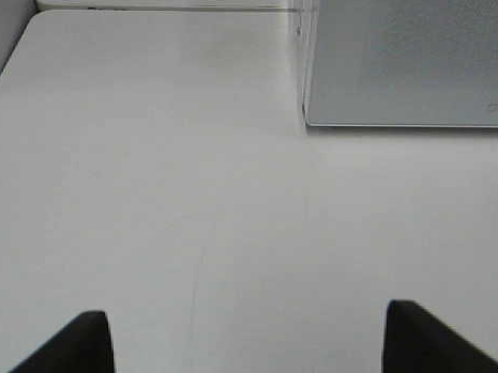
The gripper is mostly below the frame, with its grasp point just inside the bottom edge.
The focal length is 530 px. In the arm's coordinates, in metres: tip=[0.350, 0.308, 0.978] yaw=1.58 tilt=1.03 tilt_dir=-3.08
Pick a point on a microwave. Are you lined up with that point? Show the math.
Microwave: at (443, 55)
Where the gripper would land if lowered vertically: below the picture
Gap right in the picture: about 0.156 m
Gap up in the picture: about 0.345 m
Picture right, in the arm's axes = (cos(yaw), sin(yaw)) = (cos(1.58), sin(1.58)) = (-0.009, 1.000)
Picture up, in the arm's axes = (-sin(yaw), cos(yaw)) = (-1.000, -0.009)
Move = gap right * picture right + gap up * picture up = 0.156 * (-0.009, 1.000) + 0.345 * (-1.000, -0.009) = (-0.346, 0.153) m
New position = tip + move = (0.350, 0.308) + (-0.346, 0.153) = (0.004, 0.461) m
Length of the move = sqrt((-0.346)^2 + 0.153^2) = 0.378 m
Lined up (within 0.02 m)? 0.378 >= 0.02, so no
